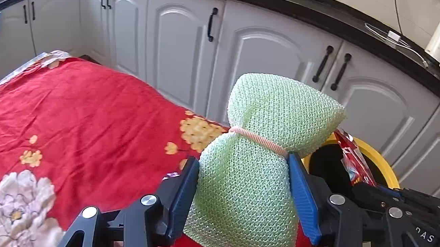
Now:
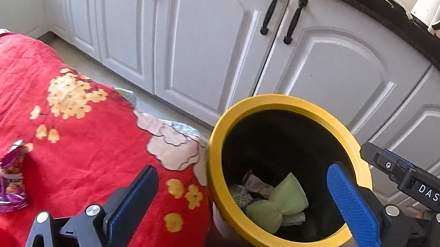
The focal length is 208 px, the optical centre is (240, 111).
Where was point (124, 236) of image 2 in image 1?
on the gripper
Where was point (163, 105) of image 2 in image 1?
hidden
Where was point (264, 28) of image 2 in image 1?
[316, 77]
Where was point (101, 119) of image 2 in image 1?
hidden
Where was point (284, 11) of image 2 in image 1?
[332, 63]
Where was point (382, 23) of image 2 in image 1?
[405, 72]
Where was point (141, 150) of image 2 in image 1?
hidden
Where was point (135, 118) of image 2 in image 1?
hidden
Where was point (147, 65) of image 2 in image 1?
[200, 101]
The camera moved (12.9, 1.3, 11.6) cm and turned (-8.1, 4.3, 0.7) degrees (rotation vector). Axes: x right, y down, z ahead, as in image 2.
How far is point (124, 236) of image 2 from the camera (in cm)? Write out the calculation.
Match in image 1: it moves with the camera, so can't triangulate
Depth by eye ≈ 6.8 cm
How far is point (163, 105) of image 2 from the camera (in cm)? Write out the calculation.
Match in image 1: hidden, so can't triangulate
Depth by eye ≈ 90.4 cm
